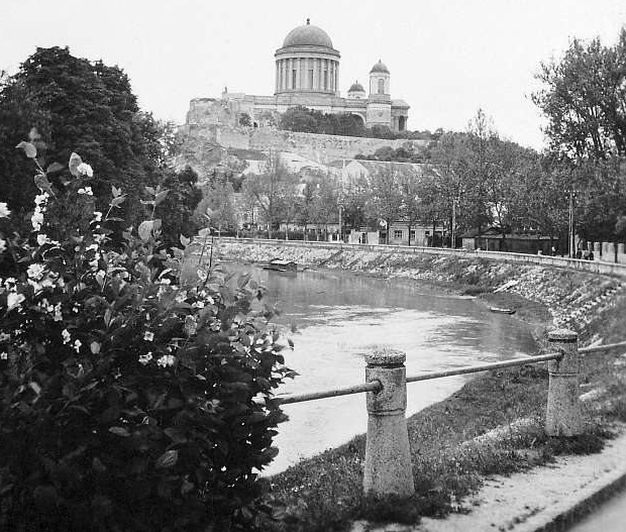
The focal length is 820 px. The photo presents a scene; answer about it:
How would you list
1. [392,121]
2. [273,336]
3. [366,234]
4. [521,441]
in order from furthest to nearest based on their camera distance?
[366,234] → [392,121] → [521,441] → [273,336]

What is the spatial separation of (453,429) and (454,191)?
355 centimetres

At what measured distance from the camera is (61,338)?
3.12 m

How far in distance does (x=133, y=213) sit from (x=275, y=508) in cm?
163

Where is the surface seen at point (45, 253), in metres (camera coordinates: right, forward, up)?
(-1.03, 3.16, 0.05)

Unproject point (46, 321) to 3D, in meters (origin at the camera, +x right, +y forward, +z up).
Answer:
(-1.00, 3.09, -0.21)

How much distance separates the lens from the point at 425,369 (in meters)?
15.6

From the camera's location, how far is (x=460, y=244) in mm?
16629

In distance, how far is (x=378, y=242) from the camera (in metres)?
40.0

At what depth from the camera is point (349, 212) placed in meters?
49.6

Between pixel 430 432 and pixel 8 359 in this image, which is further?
pixel 430 432

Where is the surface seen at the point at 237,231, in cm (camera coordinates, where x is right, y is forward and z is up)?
(-168, 1836, 77)

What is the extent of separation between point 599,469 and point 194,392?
1.99m

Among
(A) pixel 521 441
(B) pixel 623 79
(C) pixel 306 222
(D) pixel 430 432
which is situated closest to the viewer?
(B) pixel 623 79

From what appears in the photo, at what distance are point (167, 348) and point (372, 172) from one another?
57.3 m

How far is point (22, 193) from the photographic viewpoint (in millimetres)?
3223

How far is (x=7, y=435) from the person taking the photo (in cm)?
277

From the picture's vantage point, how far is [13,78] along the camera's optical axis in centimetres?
264

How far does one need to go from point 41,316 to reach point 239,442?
983 mm

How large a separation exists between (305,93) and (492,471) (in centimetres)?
6544

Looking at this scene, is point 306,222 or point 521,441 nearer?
point 521,441

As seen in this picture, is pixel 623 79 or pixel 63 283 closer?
pixel 623 79

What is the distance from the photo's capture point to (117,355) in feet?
10.4
